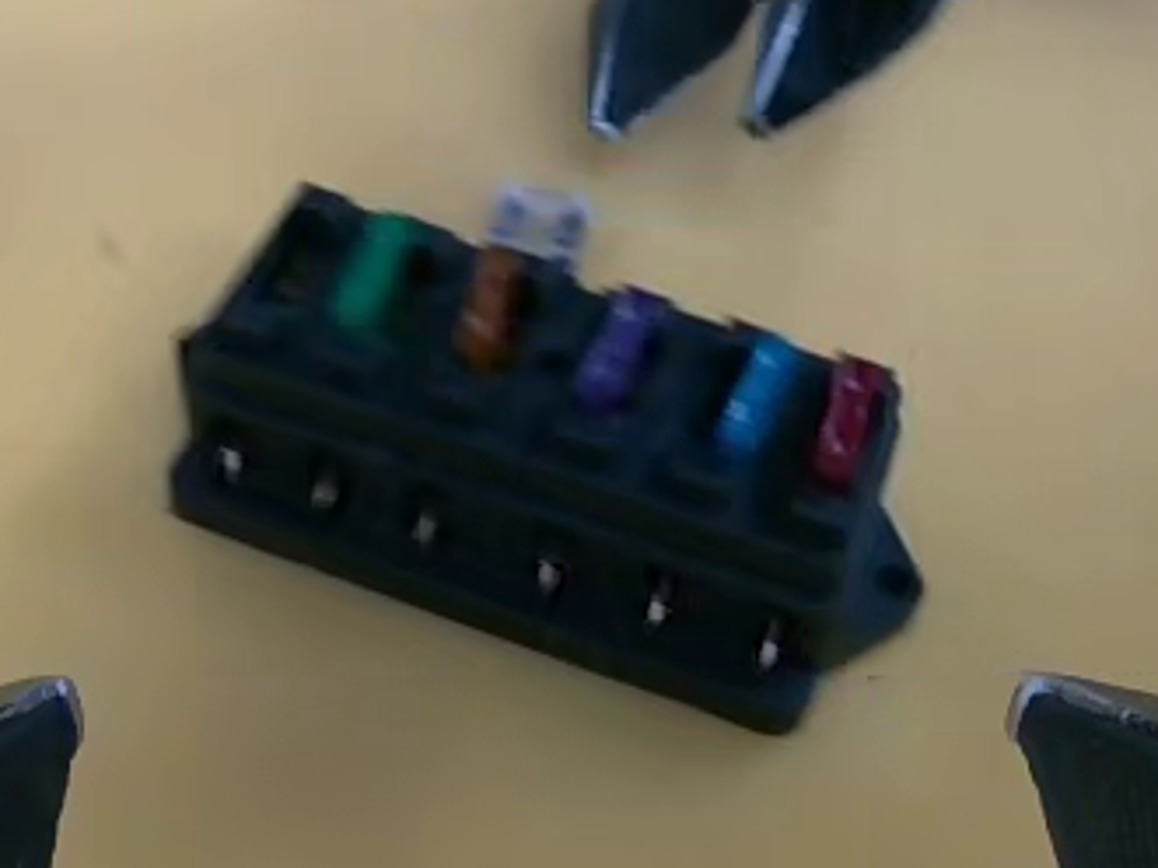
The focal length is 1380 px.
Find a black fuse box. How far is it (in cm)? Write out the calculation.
Position in the image: (704, 568)
Edge pixels: (203, 325), (923, 587)
Apparent span = √((923 − 203)² + (587 − 325)²) = 766 px
True span ≈ 10.3 cm
Distance from the camera = focal length × true span ÷ apparent span = 1380 × 10.3 ÷ 766 = 18.6 cm
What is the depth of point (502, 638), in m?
0.188
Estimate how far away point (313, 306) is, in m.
0.181
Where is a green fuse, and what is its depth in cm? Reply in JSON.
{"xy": [376, 267], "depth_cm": 18.0}
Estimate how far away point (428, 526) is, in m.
0.183
